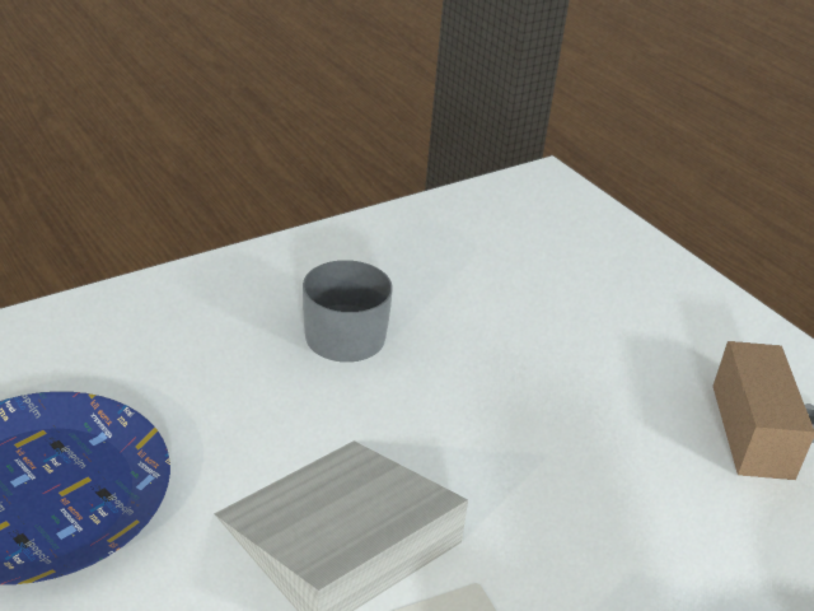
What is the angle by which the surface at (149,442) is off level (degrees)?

~27 deg

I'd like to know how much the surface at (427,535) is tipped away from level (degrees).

~90 deg

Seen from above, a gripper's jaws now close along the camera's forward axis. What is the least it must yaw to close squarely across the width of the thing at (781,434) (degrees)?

~87 deg

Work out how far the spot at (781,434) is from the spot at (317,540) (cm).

~31.4 centimetres

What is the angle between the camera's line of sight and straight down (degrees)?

~53 deg

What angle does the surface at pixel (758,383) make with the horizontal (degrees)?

~0 deg

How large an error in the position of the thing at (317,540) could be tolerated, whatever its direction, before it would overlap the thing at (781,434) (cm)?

~20.5 centimetres

